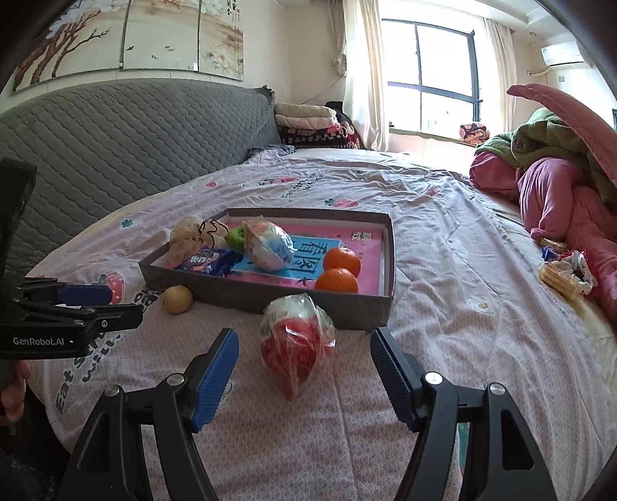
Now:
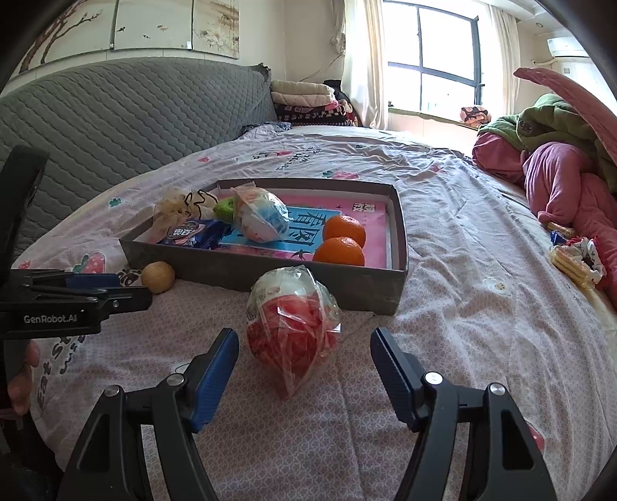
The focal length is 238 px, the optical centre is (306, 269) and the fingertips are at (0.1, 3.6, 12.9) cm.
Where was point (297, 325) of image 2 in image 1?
[301, 340]
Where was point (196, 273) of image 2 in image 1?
[213, 296]
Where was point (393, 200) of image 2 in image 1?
[388, 229]
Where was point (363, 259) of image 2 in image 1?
[356, 287]
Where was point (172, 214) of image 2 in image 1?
[187, 241]
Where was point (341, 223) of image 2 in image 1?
[338, 255]
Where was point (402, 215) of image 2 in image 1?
[393, 245]
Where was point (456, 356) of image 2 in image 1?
[434, 367]
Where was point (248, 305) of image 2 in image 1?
[262, 325]
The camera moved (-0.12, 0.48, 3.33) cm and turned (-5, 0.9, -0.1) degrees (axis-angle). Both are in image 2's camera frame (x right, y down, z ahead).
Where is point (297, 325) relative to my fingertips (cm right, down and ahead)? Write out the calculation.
In image 1: (301, 340)
Lens distortion: small
With the camera's turn undone = (301, 340) rotated by (5, -0.9, 0.1) degrees = (297, 318)
Disparity in y = 318 - 325 = -7 px, too small to triangulate
Depth by eye ~ 10.4 cm
Right of the camera = (x - centre x) * depth / focal length = (297 - 306) * 10.4 / 238 = -0.4 cm
Down from the camera = (y - centre y) * depth / focal length = (325 - 269) * 10.4 / 238 = 2.4 cm
Offset = (right, down, depth) - fingertips = (-0.4, 2.4, 10.4) - (0.1, 3.6, 12.9) = (-0.5, -1.2, -2.5) cm
Between the fingers? maybe
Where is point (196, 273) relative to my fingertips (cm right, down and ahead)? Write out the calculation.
In image 1: (213, 296)
Lens distortion: too large to triangulate
Depth by eye ~ 19.5 cm
Right of the camera ~ -9.7 cm
Down from the camera ~ 0.3 cm
Offset = (right, down, depth) - fingertips = (-9.7, 0.3, 19.5) - (0.1, 3.6, 12.9) = (-9.8, -3.3, 6.6) cm
Between the fingers? no
